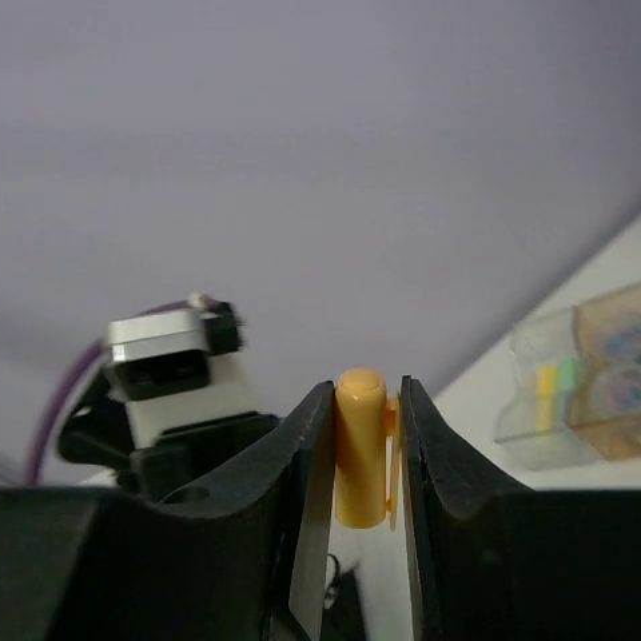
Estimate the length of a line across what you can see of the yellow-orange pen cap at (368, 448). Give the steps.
Physical span ~ 1.0 cm
Endpoints: (336, 448), (392, 449)
Span in pixels = sqrt((392 - 336)**2 + (449 - 448)**2) = 56 px
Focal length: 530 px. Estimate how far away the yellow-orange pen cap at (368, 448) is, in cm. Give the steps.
Depth = focal length * physical span / span in pixels = 530 * 1.0 / 56 = 9.5 cm
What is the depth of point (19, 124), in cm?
53.2
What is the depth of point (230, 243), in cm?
63.0
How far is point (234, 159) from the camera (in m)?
0.592
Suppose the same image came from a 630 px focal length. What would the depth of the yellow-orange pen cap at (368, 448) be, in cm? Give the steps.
Depth = focal length * physical span / span in pixels = 630 * 1.0 / 56 = 11.2 cm
